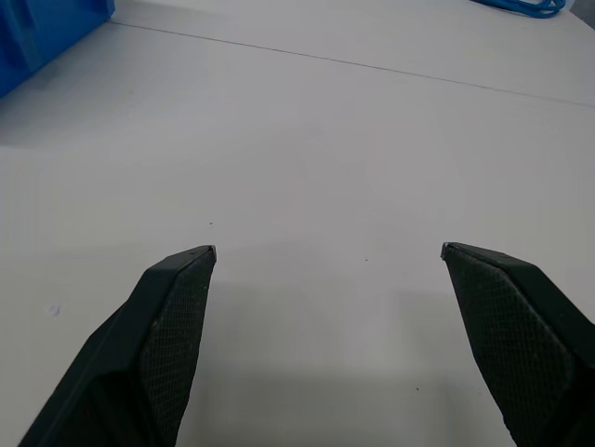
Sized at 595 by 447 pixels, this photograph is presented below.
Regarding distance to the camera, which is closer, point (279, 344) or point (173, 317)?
point (173, 317)

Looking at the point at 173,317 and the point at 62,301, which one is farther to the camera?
the point at 62,301

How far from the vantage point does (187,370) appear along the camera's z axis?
0.077m

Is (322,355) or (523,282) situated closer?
(523,282)

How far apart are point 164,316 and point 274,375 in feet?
0.168

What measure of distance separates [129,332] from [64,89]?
0.186 metres

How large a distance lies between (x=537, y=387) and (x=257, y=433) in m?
0.065

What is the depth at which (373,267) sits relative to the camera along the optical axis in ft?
0.445

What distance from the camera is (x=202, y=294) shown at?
0.089 metres

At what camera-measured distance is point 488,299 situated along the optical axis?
0.079 metres

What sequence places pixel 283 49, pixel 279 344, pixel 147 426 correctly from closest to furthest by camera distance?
pixel 147 426, pixel 279 344, pixel 283 49

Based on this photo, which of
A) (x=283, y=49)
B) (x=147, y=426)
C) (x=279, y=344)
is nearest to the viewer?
(x=147, y=426)

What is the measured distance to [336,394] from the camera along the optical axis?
10.7 cm

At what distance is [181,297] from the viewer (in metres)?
0.075

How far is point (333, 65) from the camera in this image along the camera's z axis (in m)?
0.259

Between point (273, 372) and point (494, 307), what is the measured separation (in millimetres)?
62

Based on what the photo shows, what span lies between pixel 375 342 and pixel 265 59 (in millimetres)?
205

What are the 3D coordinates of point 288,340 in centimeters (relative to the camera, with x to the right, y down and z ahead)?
(-0.1, 3.6, 11.4)

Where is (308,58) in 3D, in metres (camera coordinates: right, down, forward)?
(0.011, -0.118, 0.260)

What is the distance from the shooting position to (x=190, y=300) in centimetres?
7.9

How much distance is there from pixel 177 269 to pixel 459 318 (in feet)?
0.304

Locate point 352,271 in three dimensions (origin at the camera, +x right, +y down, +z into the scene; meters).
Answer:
(0.022, 0.018, 0.134)

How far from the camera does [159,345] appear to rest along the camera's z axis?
0.064m
